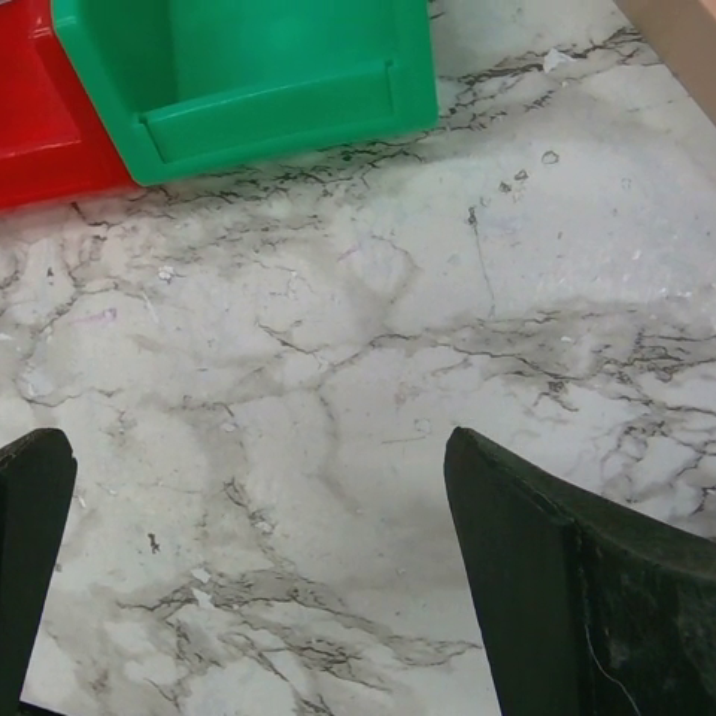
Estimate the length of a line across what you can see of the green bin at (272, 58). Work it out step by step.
True size ≈ 12.2 cm
Opposite edges: (88, 92), (434, 92)
Size in the image = 434 - 88 = 346 px
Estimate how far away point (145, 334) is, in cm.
29.4
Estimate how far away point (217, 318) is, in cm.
28.4
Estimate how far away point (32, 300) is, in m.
0.312
